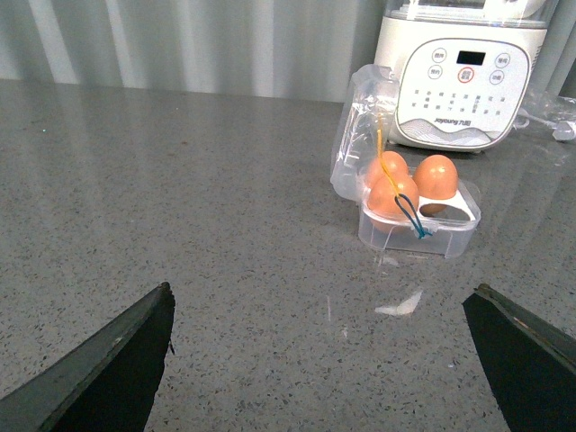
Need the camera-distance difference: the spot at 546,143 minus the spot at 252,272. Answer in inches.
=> About 12.2 in further away.
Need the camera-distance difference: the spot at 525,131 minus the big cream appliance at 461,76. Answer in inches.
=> About 8.1 in further away.
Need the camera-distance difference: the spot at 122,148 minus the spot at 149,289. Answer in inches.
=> About 8.8 in further away.
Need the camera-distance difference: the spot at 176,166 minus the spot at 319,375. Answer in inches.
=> About 9.2 in further away.
